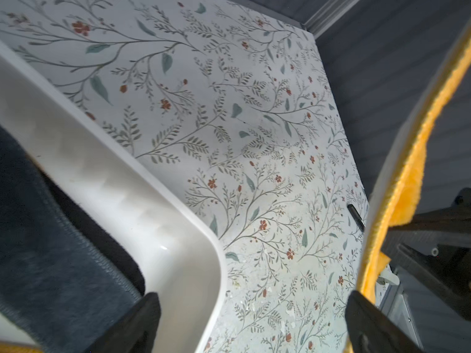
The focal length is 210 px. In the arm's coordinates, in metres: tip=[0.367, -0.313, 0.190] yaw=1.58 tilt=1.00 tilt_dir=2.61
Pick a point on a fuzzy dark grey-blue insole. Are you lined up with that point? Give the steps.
Fuzzy dark grey-blue insole: pixel (35, 240)
Spot straight below the gripper: (152, 281)
Gap right in the picture: about -0.093 m
Gap up in the picture: about 0.031 m
Picture right, in the arm's axes = (cos(yaw), sin(yaw)) = (cos(1.58), sin(1.58)) = (-0.009, 1.000)
Picture up, in the arm's axes = (-sin(yaw), cos(yaw)) = (-1.000, -0.009)
Move = gap right * picture right + gap up * picture up = -0.093 * (-0.009, 1.000) + 0.031 * (-1.000, -0.009) = (-0.030, -0.093) m
Target = tip + move = (0.367, -0.313) + (-0.030, -0.093) = (0.337, -0.406) m
Length of the move = sqrt((-0.030)^2 + (-0.093)^2) = 0.098 m
Lined up (within 0.02 m)? 0.098 >= 0.02, so no
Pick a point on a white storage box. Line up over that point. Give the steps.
White storage box: pixel (180, 224)
Spot straight below the gripper: (152, 281)
Gap right in the picture: about 0.003 m
Gap up in the picture: about 0.049 m
Picture right, in the arm's axes = (cos(yaw), sin(yaw)) = (cos(1.58), sin(1.58)) = (-0.009, 1.000)
Picture up, in the arm's axes = (-sin(yaw), cos(yaw)) = (-1.000, -0.009)
Move = gap right * picture right + gap up * picture up = 0.003 * (-0.009, 1.000) + 0.049 * (-1.000, -0.009) = (-0.049, 0.003) m
Target = tip + move = (0.367, -0.313) + (-0.049, 0.003) = (0.318, -0.310) m
Length of the move = sqrt((-0.049)^2 + 0.003^2) = 0.049 m
Lined up already (within 0.02 m)? 0.049 >= 0.02, so no
